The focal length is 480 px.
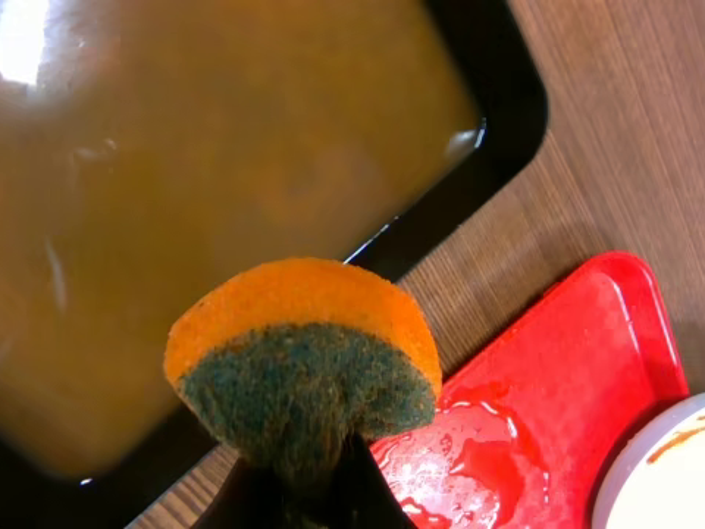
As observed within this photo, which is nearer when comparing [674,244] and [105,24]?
[105,24]

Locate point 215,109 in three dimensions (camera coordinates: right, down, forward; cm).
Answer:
(-5.6, -6.3, 18.9)

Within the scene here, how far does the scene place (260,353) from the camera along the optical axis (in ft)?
0.227

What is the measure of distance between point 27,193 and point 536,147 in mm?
207

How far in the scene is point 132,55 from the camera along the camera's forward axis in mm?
172

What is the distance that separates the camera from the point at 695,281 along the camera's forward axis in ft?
1.175

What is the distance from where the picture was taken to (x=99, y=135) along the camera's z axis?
17.1 cm

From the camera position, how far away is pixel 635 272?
305 mm

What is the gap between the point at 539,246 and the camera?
28.7 centimetres

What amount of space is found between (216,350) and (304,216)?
0.487 feet

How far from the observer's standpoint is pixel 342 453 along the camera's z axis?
7.2 centimetres

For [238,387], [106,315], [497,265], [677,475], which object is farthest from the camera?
[677,475]

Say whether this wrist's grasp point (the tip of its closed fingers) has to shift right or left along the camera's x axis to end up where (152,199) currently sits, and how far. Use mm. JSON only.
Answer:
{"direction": "left", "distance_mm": 70}

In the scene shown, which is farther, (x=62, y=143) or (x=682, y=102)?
(x=682, y=102)

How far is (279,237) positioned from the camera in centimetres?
21.0

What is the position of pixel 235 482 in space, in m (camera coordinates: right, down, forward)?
(-0.016, 0.030, 0.064)

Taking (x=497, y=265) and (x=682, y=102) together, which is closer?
(x=497, y=265)

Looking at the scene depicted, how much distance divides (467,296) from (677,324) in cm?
19.1

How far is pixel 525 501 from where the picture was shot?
0.318 m

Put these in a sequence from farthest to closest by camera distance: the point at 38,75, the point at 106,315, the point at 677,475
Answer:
the point at 677,475 > the point at 106,315 > the point at 38,75

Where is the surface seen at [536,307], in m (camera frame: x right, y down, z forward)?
(0.106, 0.025, 0.287)

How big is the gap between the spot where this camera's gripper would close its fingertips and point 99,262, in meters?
0.128

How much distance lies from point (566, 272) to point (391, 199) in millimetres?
135

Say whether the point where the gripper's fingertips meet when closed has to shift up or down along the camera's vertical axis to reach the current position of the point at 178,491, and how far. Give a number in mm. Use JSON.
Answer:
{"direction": "down", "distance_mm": 73}

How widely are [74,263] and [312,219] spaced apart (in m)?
0.100

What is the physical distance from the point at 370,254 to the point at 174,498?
5.80 inches

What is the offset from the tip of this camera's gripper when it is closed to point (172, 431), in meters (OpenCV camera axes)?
(-0.067, 0.037, 0.102)
